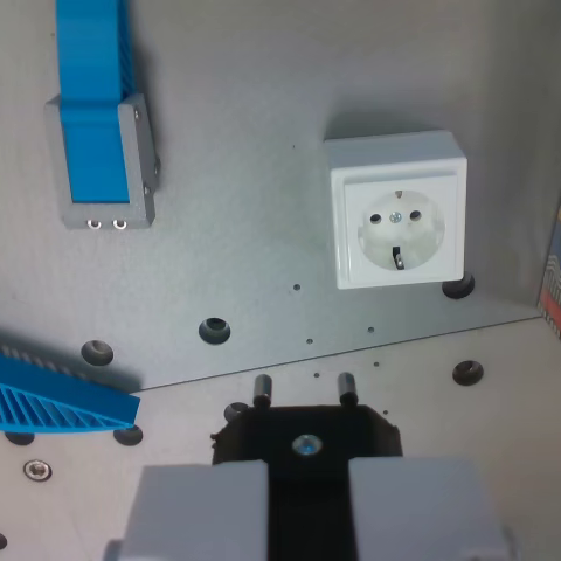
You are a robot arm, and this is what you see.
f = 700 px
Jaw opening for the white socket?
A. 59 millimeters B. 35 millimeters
A.
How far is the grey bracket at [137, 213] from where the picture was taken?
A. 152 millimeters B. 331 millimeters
B.
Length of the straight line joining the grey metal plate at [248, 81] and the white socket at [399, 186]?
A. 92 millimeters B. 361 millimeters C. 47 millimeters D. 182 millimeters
A.
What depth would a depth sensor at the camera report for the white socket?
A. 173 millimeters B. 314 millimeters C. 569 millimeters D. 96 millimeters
B.
